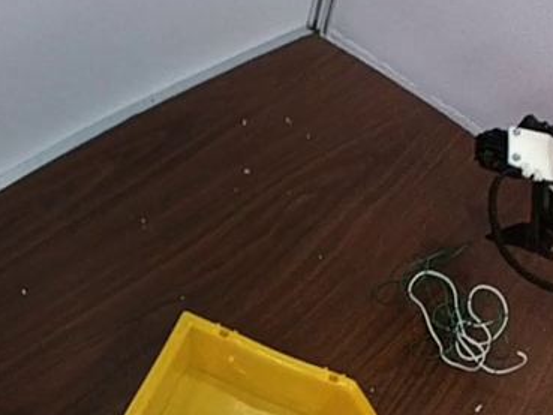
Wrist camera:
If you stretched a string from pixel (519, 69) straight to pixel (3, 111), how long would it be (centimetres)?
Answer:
68
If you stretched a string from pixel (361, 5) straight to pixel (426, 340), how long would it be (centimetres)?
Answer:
57
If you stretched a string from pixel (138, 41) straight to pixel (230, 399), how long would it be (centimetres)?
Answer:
43
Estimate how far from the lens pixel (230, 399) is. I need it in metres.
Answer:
0.41
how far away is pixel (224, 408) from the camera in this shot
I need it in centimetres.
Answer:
40
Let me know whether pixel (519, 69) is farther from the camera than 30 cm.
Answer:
yes
